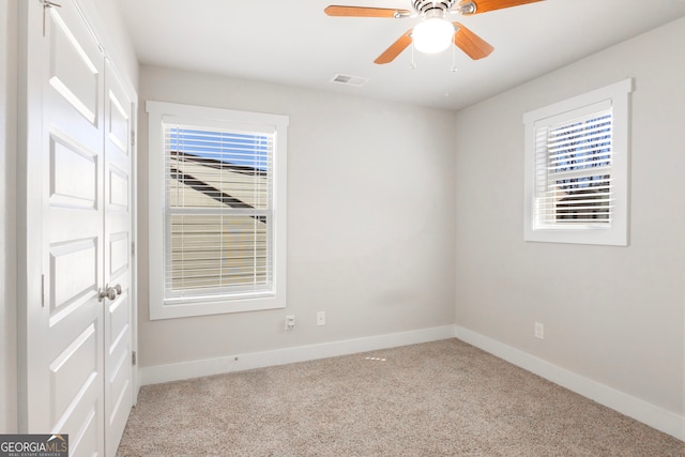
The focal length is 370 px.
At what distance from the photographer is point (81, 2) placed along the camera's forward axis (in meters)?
1.39

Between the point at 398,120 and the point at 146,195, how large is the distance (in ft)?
8.13

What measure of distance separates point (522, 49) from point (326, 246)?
223 centimetres

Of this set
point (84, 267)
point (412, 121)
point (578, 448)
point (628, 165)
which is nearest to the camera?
point (84, 267)

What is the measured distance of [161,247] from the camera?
297 centimetres

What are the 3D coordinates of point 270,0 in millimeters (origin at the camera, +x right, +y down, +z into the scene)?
(-411, -1297, 2100)

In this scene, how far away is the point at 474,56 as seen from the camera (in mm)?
2156

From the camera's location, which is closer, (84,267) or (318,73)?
(84,267)

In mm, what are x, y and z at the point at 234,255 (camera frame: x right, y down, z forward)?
(-949, 236, 3258)

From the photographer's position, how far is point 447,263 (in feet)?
13.5

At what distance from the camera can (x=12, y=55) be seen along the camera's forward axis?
944 millimetres

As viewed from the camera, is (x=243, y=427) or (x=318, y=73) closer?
(x=243, y=427)

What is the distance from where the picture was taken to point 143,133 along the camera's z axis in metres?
2.90

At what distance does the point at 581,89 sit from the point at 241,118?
2719mm

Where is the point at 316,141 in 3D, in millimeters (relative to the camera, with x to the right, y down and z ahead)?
(-247, -815, 3471)

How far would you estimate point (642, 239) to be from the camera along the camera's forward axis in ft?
7.95

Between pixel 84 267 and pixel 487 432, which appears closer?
pixel 84 267

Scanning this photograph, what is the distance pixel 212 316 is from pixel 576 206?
3083 mm

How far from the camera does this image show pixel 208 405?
2586mm

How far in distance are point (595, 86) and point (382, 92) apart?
5.61 ft

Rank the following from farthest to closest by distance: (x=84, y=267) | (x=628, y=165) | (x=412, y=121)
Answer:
(x=412, y=121) → (x=628, y=165) → (x=84, y=267)

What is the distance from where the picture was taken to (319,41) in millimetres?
2553

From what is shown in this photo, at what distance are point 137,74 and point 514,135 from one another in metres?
3.20
